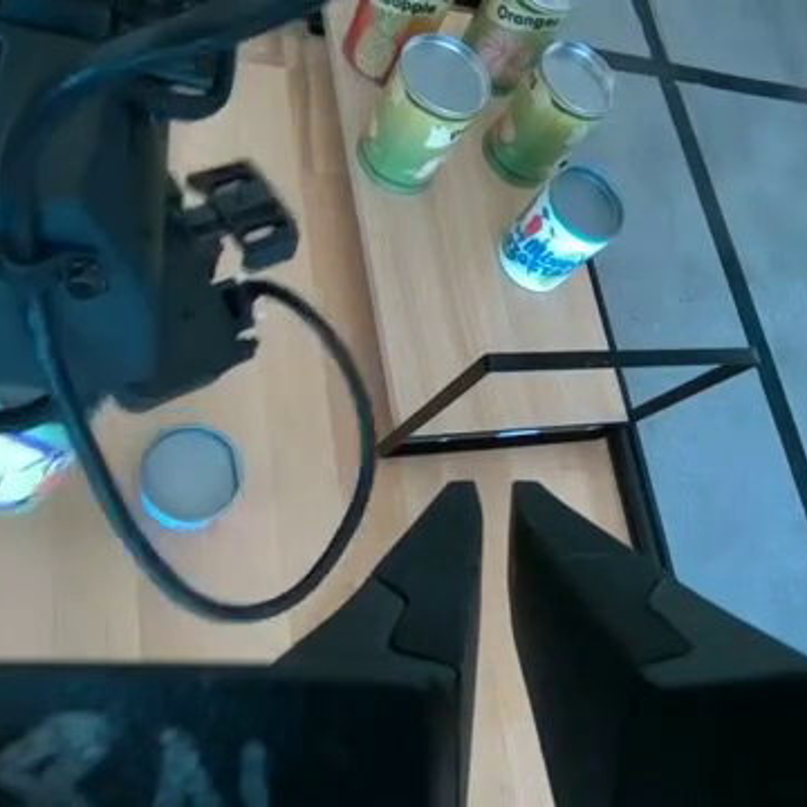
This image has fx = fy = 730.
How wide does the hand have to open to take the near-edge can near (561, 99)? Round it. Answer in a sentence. Edge to edge, the near-edge can near (561, 99) spans 6cm.
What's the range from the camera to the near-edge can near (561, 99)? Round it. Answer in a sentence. The distance from the camera to the near-edge can near (561, 99) is 54cm.
